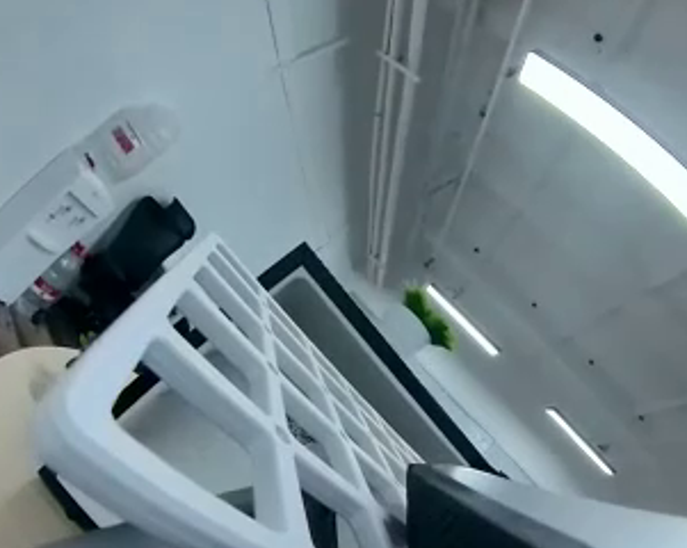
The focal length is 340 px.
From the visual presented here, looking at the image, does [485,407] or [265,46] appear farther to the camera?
[485,407]

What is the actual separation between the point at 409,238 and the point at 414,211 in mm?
578

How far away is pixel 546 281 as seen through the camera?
374.2 cm

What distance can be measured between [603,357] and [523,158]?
270.5 cm

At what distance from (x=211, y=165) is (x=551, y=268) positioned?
3.564m

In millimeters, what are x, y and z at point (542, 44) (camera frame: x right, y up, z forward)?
(1400, 1708, 2063)

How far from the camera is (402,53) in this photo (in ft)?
6.860

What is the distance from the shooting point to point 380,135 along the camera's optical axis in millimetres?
2835

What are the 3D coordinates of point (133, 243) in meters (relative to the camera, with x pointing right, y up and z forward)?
(-1.350, 0.216, 2.065)

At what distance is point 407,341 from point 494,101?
2070mm

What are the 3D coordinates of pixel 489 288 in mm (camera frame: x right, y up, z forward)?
(2112, -194, 4729)

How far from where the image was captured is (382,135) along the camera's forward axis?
2805 mm

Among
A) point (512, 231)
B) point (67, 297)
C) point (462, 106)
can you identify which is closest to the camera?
point (67, 297)

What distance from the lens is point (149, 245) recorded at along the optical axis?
7.076 ft

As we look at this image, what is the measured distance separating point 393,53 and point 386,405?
93.08 inches

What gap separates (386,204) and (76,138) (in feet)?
8.990

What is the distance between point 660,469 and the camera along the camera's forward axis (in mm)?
3302

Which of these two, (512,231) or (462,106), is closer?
(462,106)

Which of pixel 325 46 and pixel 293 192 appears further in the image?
pixel 293 192

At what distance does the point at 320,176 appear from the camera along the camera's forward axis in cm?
335.2

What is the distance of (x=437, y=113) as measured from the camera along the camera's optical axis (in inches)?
120.77

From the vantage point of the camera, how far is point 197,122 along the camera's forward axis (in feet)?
6.718

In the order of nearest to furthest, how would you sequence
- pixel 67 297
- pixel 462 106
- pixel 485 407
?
pixel 67 297 → pixel 462 106 → pixel 485 407
